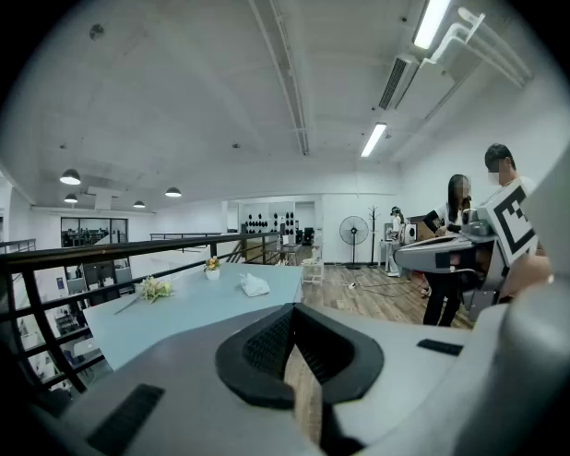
Depth estimate for point column 196, row 171, please. Measure in centimeters.

It's about 452 cm away.

Depth estimate for point column 286, row 208, please. Measure in centimeters.

It's about 587 cm away.

Depth estimate for point column 367, row 153, please. Measure in centimeters.

It's about 268 cm away.

Depth estimate for point column 253, row 287, please. Measure in centimeters.

It's about 64 cm away.

Depth estimate for point column 234, row 227, please. Measure in centimeters.

It's about 570 cm away.

Depth estimate for point column 351, row 118, please. Measure in centimeters.

It's about 227 cm away.

What's the z-distance of point column 206, row 204 from the camera? Measure in centimeters.

The camera is 479 cm from point column 206, row 204.

Let me check the distance from point column 253, row 287 to point column 206, row 204. Measure in centimeters.

~512 cm

